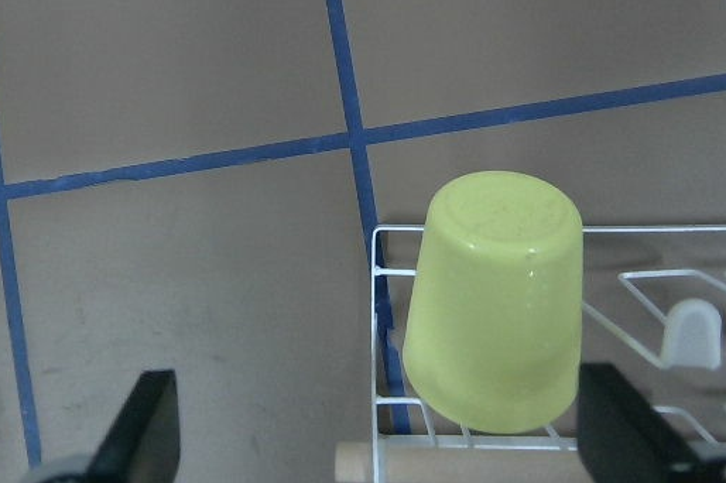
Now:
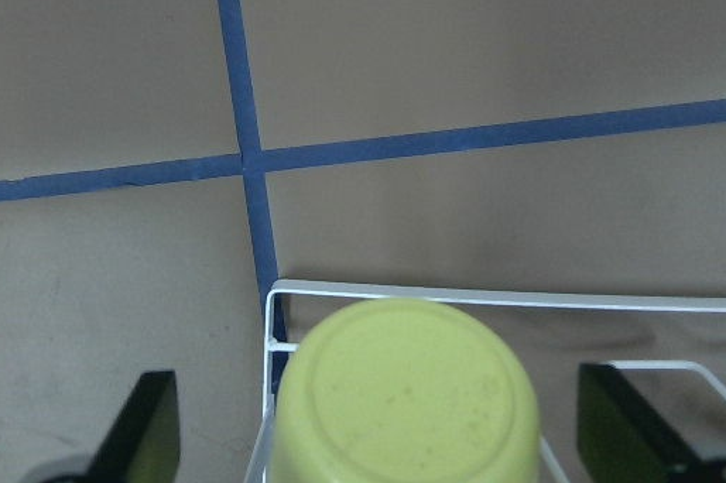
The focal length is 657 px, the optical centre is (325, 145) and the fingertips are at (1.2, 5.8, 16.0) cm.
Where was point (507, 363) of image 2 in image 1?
[561, 194]
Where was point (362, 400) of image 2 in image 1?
[479, 212]
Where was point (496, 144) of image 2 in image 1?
[534, 118]
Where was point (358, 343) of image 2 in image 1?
[472, 189]
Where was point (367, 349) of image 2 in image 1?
[478, 192]
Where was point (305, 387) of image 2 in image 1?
[445, 207]
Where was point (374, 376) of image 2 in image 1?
[484, 202]
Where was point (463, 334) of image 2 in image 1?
[533, 183]
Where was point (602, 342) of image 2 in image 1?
[622, 262]
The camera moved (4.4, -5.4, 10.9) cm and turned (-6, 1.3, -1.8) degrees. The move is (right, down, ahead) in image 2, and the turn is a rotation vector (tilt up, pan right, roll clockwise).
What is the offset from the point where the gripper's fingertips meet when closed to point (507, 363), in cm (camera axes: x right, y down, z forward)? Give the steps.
Match in image 1: (561, 194)
Lens distortion: small
Corrected for the turn = (561, 194) rotated by (6, -1.3, 1.8) degrees = (543, 132)
Disparity in y = 132 - 363 = -231 px
Pixels from centre = 132 - 145 = -13 px
Depth = (focal length × move down - pixels from centre × move ahead) / disparity = (657 × (-5.4) - (-13) × 10.9) / (-231) = (-3547.8 - (-141.7)) / (-231) = -3406.1 / (-231) = 14.7 cm
Right of the camera = (x - centre x) × depth / focal length = (507 - 325) × 14.7 / 657 = 4.1 cm
Down from the camera = (y - centre y) × depth / focal length = (363 - 145) × 14.7 / 657 = 4.9 cm
From the fingertips = (right, down, depth) - fingertips = (4.1, 4.9, 14.7) - (1.2, 5.8, 16.0) = (2.9, -0.9, -1.3) cm
Would the fingertips close on that exact spot? maybe
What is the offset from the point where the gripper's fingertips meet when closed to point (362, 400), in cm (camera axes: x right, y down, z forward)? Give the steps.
Match in image 1: (479, 212)
Lens distortion: small
Corrected for the turn = (479, 212) rotated by (6, -1.3, 1.8) degrees = (461, 147)
Disparity in y = 147 - 400 = -253 px
Pixels from centre = 147 - 145 = 2 px
Depth = (focal length × move down - pixels from centre × move ahead) / disparity = (657 × (-5.4) - 2 × 10.9) / (-253) = (-3547.8 - 21.8) / (-253) = -3569.6 / (-253) = 14.1 cm
Right of the camera = (x - centre x) × depth / focal length = (362 - 325) × 14.1 / 657 = 0.8 cm
Down from the camera = (y - centre y) × depth / focal length = (400 - 145) × 14.1 / 657 = 5.5 cm
From the fingertips = (right, down, depth) - fingertips = (0.8, 5.5, 14.1) - (1.2, 5.8, 16.0) = (-0.4, -0.3, -1.9) cm
Would the fingertips close on that exact spot? yes
